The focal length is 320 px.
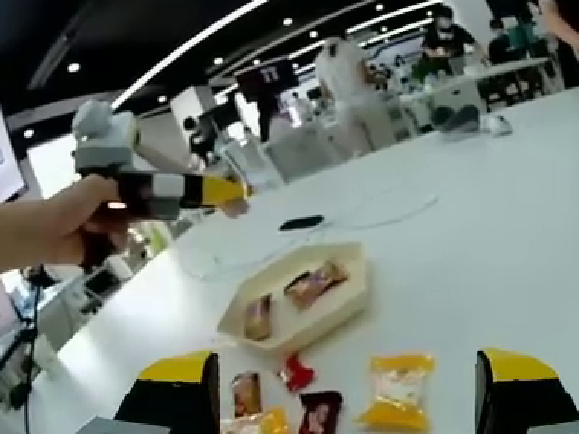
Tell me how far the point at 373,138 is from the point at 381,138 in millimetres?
62

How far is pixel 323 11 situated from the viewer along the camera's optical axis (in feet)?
15.687

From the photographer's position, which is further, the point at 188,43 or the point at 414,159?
the point at 188,43

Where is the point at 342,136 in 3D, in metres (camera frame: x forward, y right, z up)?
(2.347, 0.391, 0.601)

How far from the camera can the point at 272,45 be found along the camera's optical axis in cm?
516.1

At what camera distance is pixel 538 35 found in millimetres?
2515

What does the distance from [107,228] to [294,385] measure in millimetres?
232

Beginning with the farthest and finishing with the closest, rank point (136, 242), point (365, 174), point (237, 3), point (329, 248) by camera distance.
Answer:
1. point (136, 242)
2. point (237, 3)
3. point (365, 174)
4. point (329, 248)

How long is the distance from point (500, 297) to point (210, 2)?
4345 millimetres

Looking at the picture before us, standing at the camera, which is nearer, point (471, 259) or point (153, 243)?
point (471, 259)

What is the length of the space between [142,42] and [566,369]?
15.751ft

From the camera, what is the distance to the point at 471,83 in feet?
7.340

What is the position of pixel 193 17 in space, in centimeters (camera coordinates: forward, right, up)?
(357.6, -139.4, 257.8)

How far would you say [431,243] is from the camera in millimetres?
390

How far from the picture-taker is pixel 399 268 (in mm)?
377

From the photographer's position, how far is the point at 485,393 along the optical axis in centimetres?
7.5

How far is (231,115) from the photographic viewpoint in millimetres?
4212

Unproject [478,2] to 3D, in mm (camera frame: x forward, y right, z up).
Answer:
(3746, 2931, 3556)

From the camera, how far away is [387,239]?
46.3 centimetres

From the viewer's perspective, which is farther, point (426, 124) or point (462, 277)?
point (426, 124)

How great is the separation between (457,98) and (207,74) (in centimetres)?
472.7

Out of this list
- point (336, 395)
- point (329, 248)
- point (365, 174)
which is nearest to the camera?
point (336, 395)

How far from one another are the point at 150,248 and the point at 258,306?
13.933 feet
